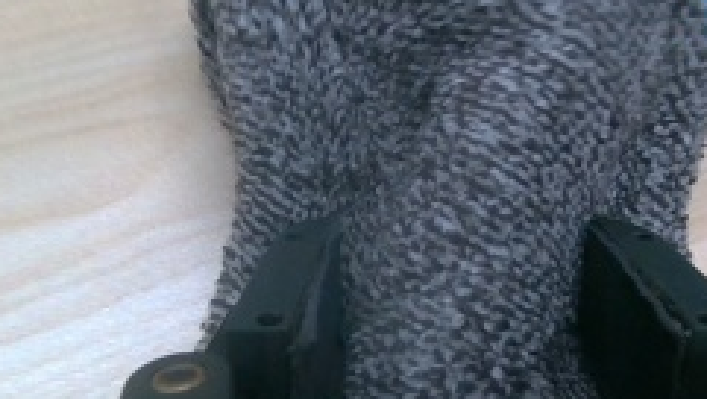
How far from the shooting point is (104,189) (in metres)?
0.128

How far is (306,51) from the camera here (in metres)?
0.101

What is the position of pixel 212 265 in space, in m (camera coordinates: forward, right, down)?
(0.125, -0.027, 0.013)

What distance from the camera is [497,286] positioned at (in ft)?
0.281

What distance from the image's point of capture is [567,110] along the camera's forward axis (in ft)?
0.297

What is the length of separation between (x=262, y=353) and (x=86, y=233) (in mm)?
69

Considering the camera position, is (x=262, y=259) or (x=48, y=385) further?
(x=48, y=385)

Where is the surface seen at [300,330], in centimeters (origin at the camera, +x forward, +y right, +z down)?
(7.2, -0.6, 1.5)

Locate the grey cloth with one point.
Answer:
[470,171]

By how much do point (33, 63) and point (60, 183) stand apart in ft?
0.092

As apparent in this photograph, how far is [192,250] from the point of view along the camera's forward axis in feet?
0.411

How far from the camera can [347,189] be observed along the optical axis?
0.100m

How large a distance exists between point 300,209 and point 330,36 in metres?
0.028

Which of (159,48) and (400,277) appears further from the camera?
(159,48)

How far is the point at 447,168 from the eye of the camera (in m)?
0.090

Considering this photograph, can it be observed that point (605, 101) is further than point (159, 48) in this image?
No

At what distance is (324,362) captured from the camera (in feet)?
0.261

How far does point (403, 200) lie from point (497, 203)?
0.014 metres
